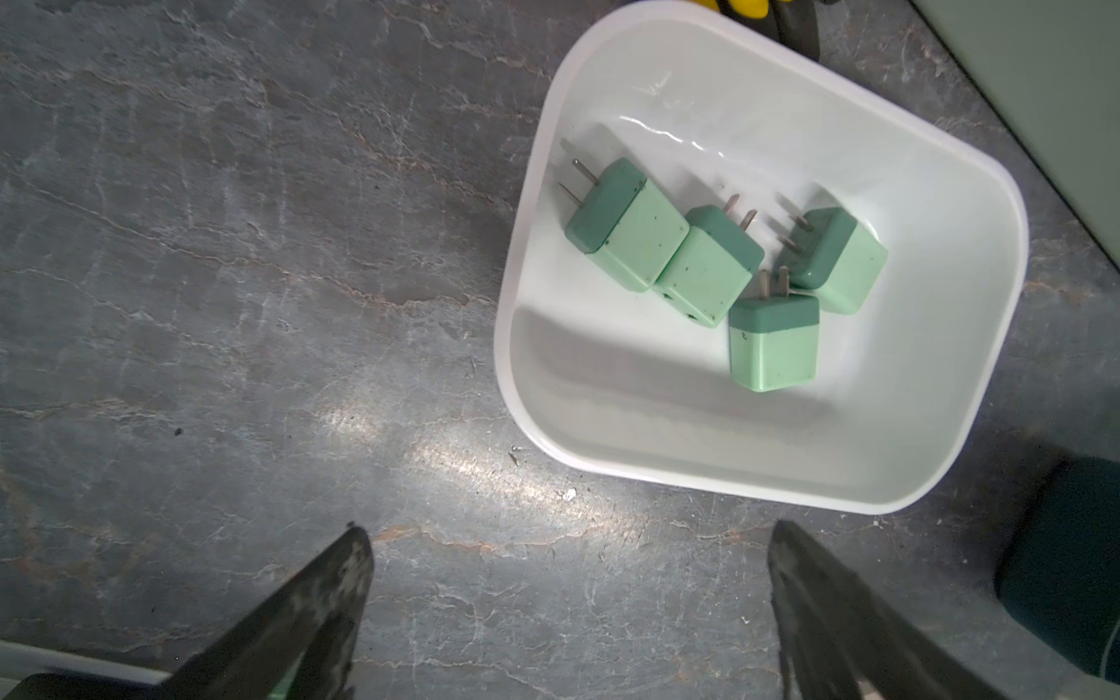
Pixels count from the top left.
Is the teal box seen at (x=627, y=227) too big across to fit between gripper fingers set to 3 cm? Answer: Yes.
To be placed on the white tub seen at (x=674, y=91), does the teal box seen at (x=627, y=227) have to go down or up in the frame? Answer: Up.
